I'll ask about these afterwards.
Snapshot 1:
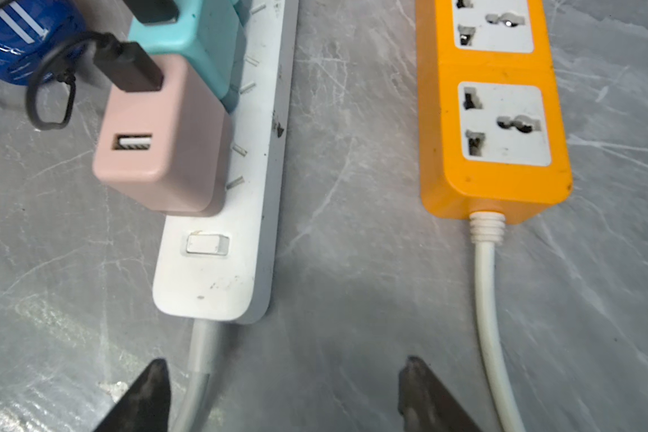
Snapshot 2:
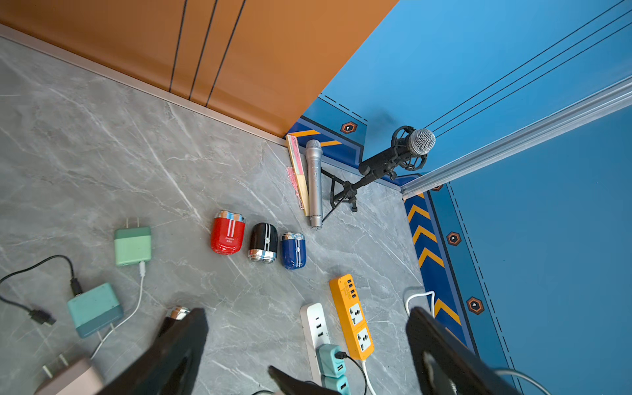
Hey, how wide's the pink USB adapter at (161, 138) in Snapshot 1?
4.0 cm

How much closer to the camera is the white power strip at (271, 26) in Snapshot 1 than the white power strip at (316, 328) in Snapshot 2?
25.0 cm

